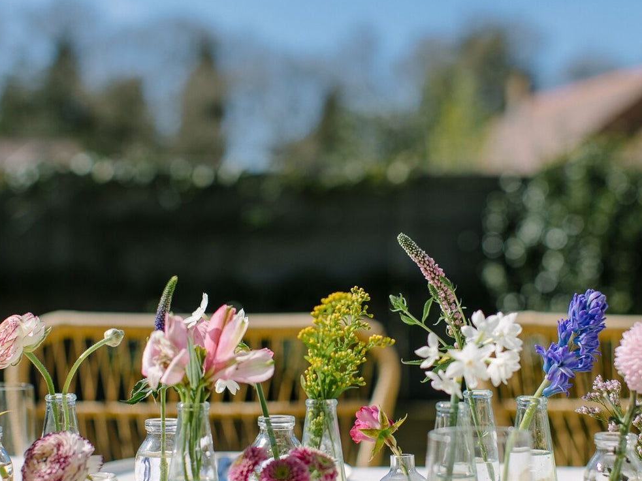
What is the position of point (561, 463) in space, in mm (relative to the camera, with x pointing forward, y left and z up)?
(2250, -636, -591)

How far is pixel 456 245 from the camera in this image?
4.93 meters

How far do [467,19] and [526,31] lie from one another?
1904 millimetres

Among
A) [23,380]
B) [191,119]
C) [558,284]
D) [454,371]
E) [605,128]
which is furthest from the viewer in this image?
[191,119]

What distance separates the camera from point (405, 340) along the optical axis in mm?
4876

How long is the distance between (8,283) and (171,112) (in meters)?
17.1

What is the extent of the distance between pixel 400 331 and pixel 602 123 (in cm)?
1421

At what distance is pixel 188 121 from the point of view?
2103 cm

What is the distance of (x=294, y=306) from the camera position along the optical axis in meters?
4.97

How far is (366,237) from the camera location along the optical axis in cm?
494

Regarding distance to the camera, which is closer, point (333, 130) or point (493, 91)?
point (333, 130)

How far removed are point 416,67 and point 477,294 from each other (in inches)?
694

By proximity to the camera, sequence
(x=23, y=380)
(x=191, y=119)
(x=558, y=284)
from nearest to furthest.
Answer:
(x=23, y=380) < (x=558, y=284) < (x=191, y=119)

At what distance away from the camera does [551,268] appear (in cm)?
478

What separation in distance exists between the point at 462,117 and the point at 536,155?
6644 mm

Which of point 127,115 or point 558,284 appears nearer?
point 558,284

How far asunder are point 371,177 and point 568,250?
1.18 meters

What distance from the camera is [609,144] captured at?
4.96 meters

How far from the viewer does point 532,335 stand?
221 cm

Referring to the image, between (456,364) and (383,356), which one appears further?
(383,356)

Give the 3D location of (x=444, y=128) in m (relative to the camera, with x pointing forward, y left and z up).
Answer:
(12.46, -1.79, 1.62)

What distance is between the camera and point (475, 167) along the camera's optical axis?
11555 millimetres

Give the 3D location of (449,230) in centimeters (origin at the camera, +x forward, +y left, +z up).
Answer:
(492, -74, 6)
